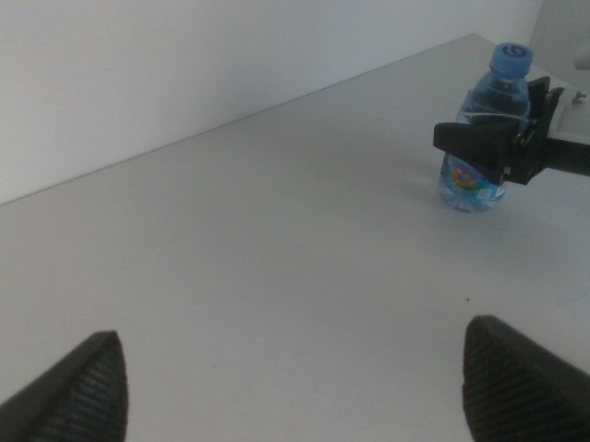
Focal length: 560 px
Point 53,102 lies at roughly 53 cm from the camera.
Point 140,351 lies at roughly 45 cm from the camera.
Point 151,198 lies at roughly 58 cm from the camera.
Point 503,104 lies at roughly 48 cm from the camera.
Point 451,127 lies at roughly 51 cm from the camera.
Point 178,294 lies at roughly 49 cm from the camera.
